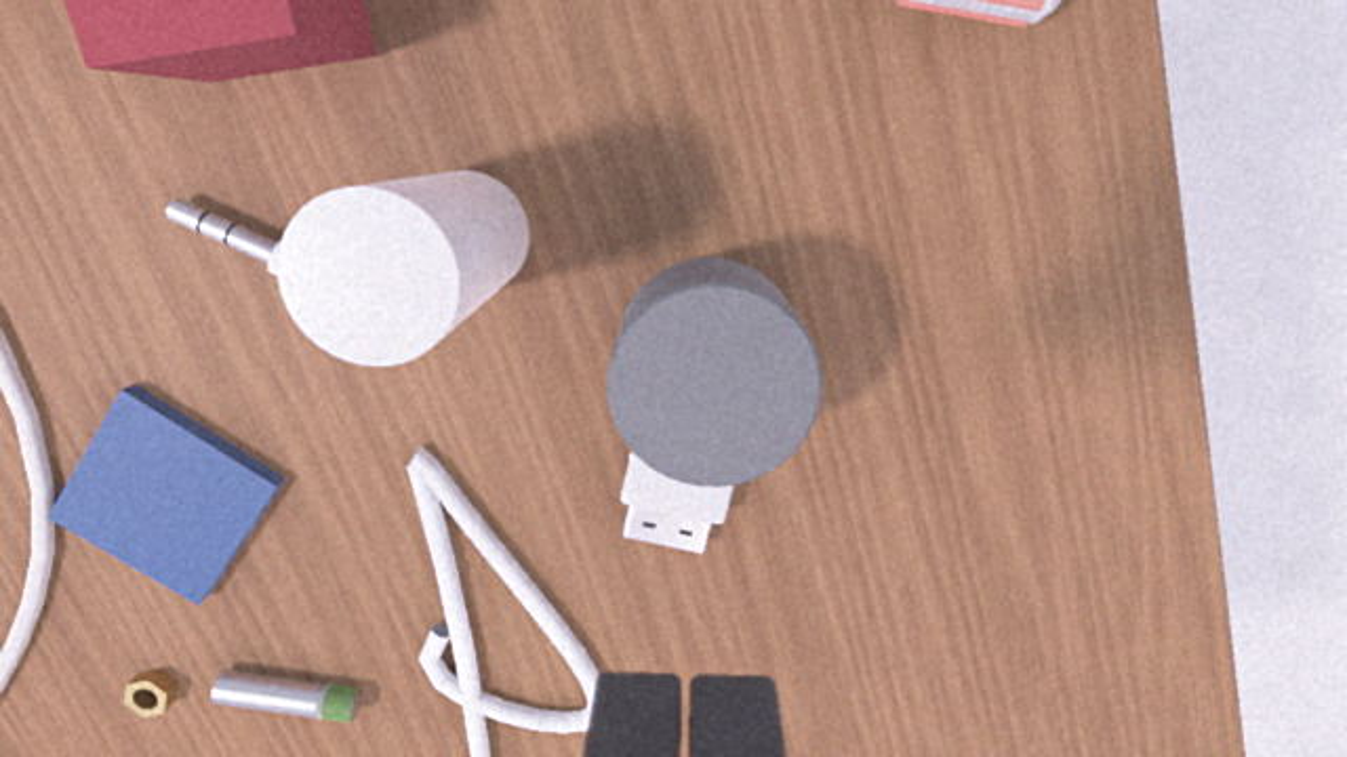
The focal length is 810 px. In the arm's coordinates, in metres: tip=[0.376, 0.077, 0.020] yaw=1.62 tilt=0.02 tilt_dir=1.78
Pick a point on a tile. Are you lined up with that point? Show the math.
Tile: at (165, 495)
Going straight down, the gripper lands at: (680, 437)
Error right in the picture ≈ -0.153 m
Error up in the picture ≈ -0.035 m
Picture right, in the arm's axes = (cos(yaw), sin(yaw)) = (cos(1.62), sin(1.62)) = (-0.049, 0.999)
Picture up, in the arm's axes = (-sin(yaw), cos(yaw)) = (-0.999, -0.049)
Move = error right × picture right + error up × picture up = -0.153 × (-0.049, 0.999) + (-0.035) × (-0.999, -0.049) = (0.042, -0.151) m
New position = tip + move = (0.376, 0.077) + (0.042, -0.151) = (0.418, -0.074) m
Length of the move = √(0.042² + (-0.151)²) = 0.157 m
Lined up (within 0.02 m)? 0.157 ≥ 0.02, so no
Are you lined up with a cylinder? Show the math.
Cylinder: at (712, 375)
Going straight down, the gripper lands at: (680, 437)
Error right in the picture ≈ 0.007 m
Error up in the picture ≈ 0.016 m
Picture right, in the arm's axes = (cos(yaw), sin(yaw)) = (cos(1.62), sin(1.62)) = (-0.049, 0.999)
Picture up, in the arm's axes = (-sin(yaw), cos(yaw)) = (-0.999, -0.049)
Move = error right × picture right + error up × picture up = 0.007 × (-0.049, 0.999) + 0.016 × (-0.999, -0.049) = (-0.016, 0.006) m
New position = tip + move = (0.376, 0.077) + (-0.016, 0.006) = (0.360, 0.083) m
Length of the move = √((-0.016)² + 0.006²) = 0.017 m
Lined up (within 0.02 m)? 0.017 < 0.02, so yes
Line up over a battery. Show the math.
Battery: at (287, 697)
Going straight down, the gripper lands at: (680, 437)
Error right in the picture ≈ -0.123 m
Error up in the picture ≈ -0.102 m
Picture right, in the arm's axes = (cos(yaw), sin(yaw)) = (cos(1.62), sin(1.62)) = (-0.049, 0.999)
Picture up, in the arm's axes = (-sin(yaw), cos(yaw)) = (-0.999, -0.049)
Move = error right × picture right + error up × picture up = -0.123 × (-0.049, 0.999) + (-0.102) × (-0.999, -0.049) = (0.108, -0.118) m
New position = tip + move = (0.376, 0.077) + (0.108, -0.118) = (0.484, -0.041) m
Length of the move = √(0.108² + (-0.118)²) = 0.160 m
Already lined up (within 0.02 m)? 0.160 ≥ 0.02, so no
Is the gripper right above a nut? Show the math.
Nut: at (146, 699)
Going straight down, the gripper lands at: (680, 437)
Error right in the picture ≈ -0.174 m
Error up in the picture ≈ -0.109 m
Picture right, in the arm's axes = (cos(yaw), sin(yaw)) = (cos(1.62), sin(1.62)) = (-0.049, 0.999)
Picture up, in the arm's axes = (-sin(yaw), cos(yaw)) = (-0.999, -0.049)
Move = error right × picture right + error up × picture up = -0.174 × (-0.049, 0.999) + (-0.109) × (-0.999, -0.049) = (0.117, -0.168) m
New position = tip + move = (0.376, 0.077) + (0.117, -0.168) = (0.493, -0.091) m
Length of the move = √(0.117² + (-0.168)²) = 0.205 m
Lined up (within 0.02 m)? 0.205 ≥ 0.02, so no
